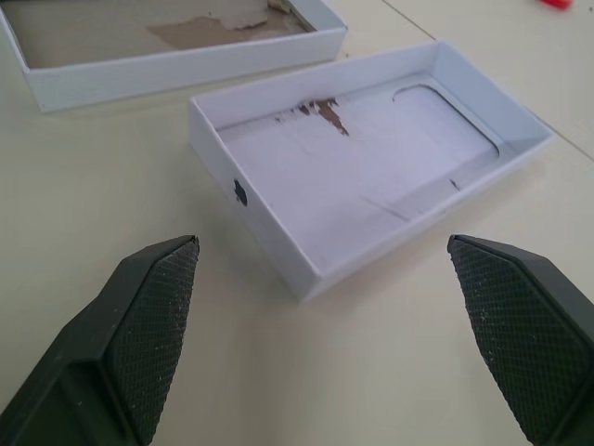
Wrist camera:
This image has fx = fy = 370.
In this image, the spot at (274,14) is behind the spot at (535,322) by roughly 21.7 centimetres.
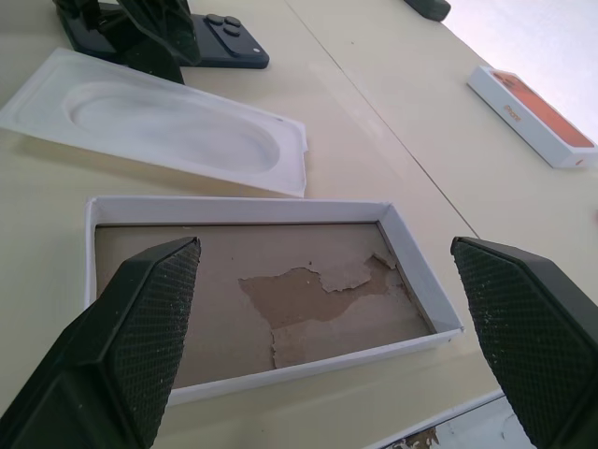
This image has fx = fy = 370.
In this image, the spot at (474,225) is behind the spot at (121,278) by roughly 26.2 centimetres.
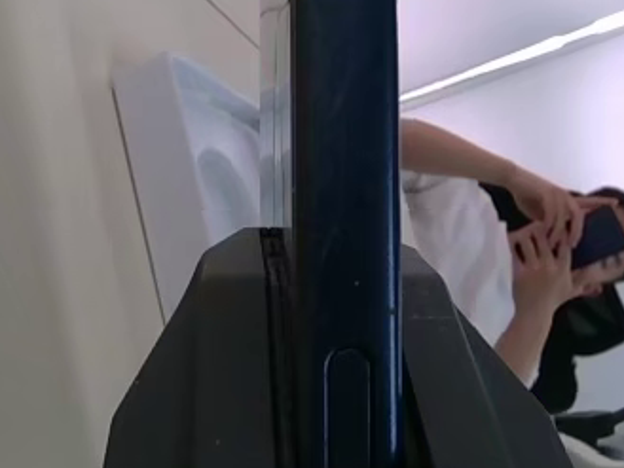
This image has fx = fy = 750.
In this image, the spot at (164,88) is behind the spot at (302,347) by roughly 20.0 centimetres.
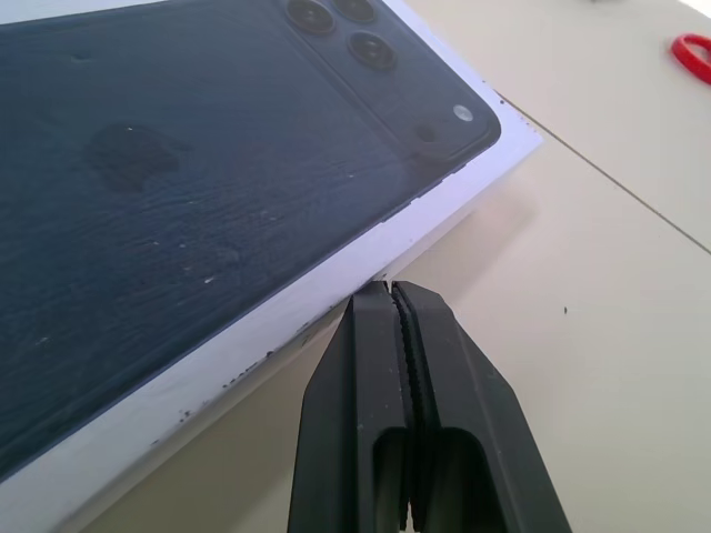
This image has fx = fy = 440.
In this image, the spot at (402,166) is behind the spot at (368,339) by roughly 4.2 centimetres.
